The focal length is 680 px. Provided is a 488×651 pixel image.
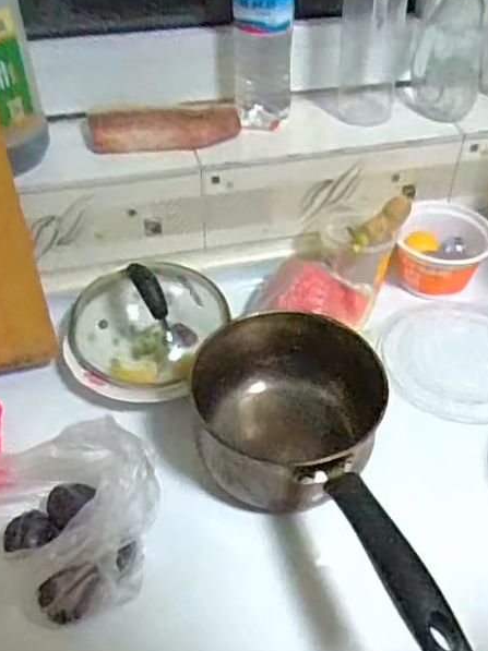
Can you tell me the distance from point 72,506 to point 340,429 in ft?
0.897

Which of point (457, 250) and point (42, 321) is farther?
point (457, 250)

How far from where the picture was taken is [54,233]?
2.418 feet

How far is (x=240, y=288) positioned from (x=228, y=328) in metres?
0.200

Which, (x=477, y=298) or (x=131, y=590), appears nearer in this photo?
(x=131, y=590)

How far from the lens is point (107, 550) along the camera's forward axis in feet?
1.567

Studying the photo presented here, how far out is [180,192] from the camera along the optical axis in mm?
744

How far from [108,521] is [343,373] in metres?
0.292

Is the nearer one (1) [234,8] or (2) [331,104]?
(1) [234,8]

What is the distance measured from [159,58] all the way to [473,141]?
0.365 metres

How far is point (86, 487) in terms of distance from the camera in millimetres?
566

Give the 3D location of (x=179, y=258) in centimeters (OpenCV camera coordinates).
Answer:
(-7.4, -7.5, 79.2)

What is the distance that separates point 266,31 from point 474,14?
231mm

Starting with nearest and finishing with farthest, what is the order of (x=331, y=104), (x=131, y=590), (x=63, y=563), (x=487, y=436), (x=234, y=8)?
1. (x=63, y=563)
2. (x=131, y=590)
3. (x=487, y=436)
4. (x=234, y=8)
5. (x=331, y=104)

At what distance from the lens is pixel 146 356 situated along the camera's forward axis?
2.341 ft

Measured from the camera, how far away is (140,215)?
2.461 ft

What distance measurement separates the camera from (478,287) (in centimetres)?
81.1

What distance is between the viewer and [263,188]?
763 millimetres

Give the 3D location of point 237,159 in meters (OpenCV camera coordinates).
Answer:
(-0.006, -0.175, 0.738)

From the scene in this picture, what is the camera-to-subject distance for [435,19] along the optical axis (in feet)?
2.507

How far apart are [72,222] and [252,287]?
0.721 feet

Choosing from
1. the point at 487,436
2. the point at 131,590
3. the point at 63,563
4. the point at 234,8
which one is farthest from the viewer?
the point at 234,8

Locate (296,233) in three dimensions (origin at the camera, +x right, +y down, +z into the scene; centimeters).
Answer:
(6.2, -10.7, 80.8)
